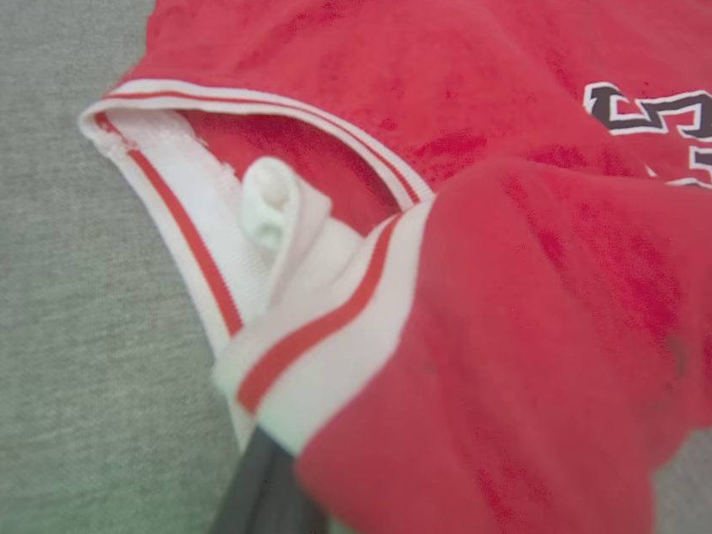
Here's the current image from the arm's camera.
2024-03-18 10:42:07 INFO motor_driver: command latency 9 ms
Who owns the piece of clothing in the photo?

The photo can't tell who owns it.

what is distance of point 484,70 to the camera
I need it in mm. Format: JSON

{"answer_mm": 131}

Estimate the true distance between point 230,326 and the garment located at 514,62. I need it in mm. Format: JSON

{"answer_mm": 121}

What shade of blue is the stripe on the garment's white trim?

The stripe on the white trim is red, not blue.

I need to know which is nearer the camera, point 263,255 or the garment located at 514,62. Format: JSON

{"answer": "point 263,255"}

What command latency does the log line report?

9 ms

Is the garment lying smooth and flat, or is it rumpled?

It is rumpled, with part of it bunched up.

